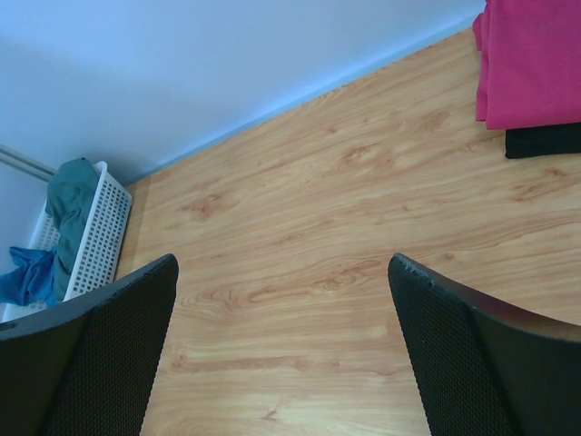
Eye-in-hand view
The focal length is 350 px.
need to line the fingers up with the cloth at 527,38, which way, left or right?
right

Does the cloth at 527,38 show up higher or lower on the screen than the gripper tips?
higher

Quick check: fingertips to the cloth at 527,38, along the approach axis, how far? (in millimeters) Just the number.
287

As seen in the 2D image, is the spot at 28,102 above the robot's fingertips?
yes

